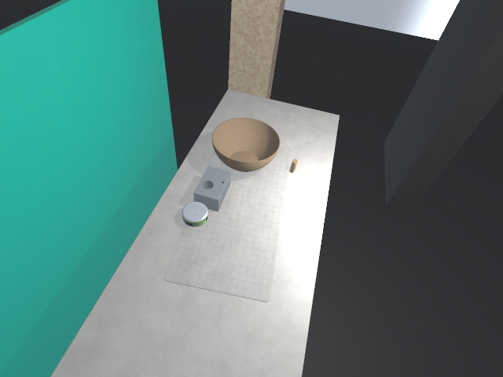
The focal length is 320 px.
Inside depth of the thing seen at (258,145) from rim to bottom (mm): 114
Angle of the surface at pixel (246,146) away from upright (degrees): 47
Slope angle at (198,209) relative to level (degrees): 0
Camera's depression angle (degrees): 48
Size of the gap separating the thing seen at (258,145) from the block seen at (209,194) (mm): 19
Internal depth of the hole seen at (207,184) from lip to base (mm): 35
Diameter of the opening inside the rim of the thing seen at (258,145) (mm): 249
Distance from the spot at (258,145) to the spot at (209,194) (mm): 346
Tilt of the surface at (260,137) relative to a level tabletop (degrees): 58
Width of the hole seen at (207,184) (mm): 40
